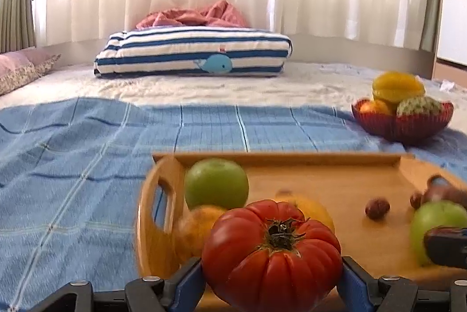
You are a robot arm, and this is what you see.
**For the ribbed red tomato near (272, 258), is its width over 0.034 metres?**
yes

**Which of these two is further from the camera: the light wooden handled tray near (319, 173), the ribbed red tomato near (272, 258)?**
the light wooden handled tray

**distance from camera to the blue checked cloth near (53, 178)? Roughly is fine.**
0.35 metres

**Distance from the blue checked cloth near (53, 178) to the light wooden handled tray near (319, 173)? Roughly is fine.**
0.34 metres

